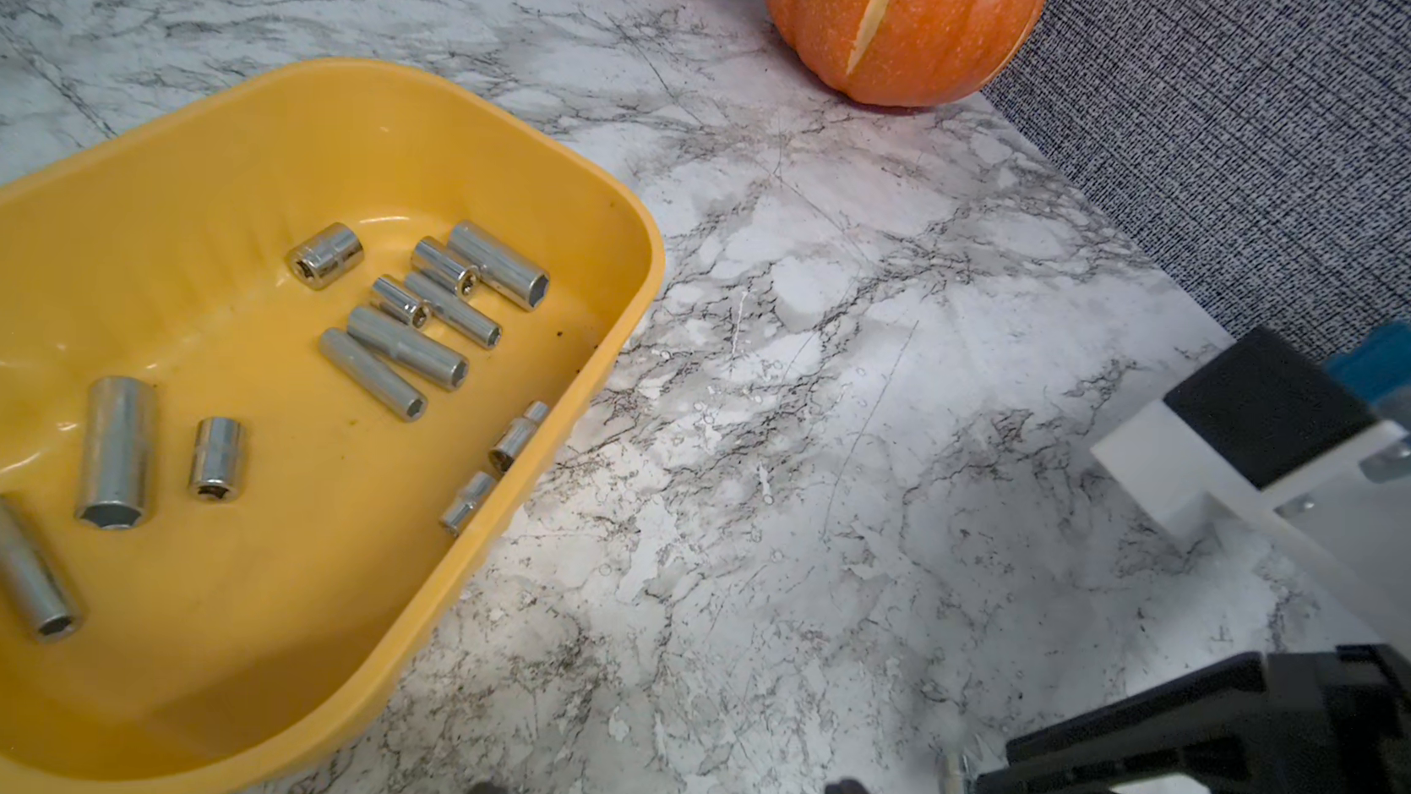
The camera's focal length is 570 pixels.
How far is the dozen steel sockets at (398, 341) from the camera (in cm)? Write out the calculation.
Actual size ≈ 4.9 cm
Endpoints: (350, 315), (464, 378)
Apparent size = sqrt((464 - 350)^2 + (378 - 315)^2) = 130 px
Depth = focal length * actual size / apparent size = 570 * 4.9 / 130 = 21.5 cm
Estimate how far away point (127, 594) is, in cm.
16.8
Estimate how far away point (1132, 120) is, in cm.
50.6
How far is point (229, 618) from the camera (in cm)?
17.3
